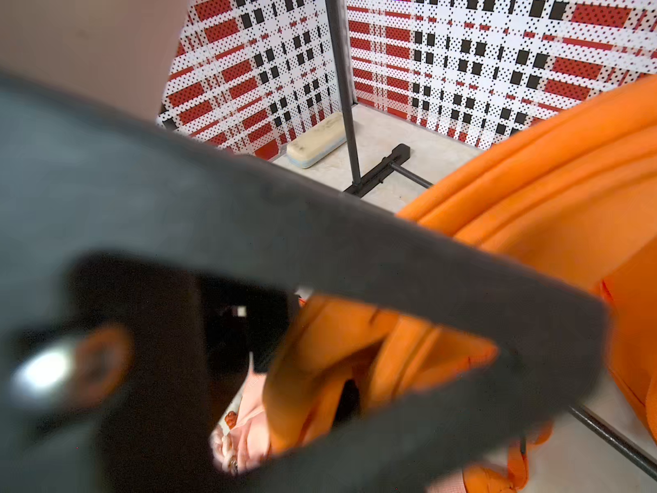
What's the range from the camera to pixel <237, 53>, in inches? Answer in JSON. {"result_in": 23.2}
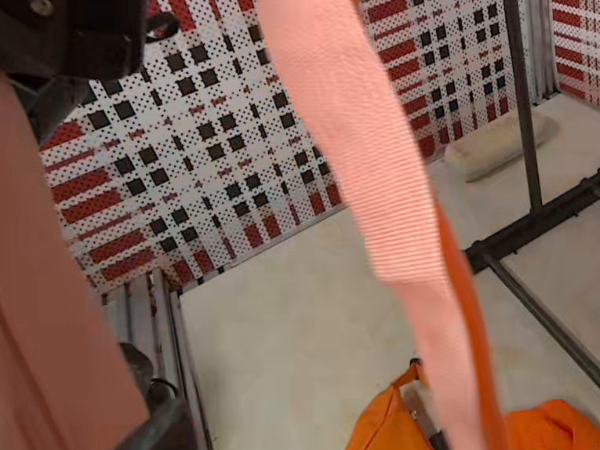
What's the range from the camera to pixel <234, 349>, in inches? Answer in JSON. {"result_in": 28.3}
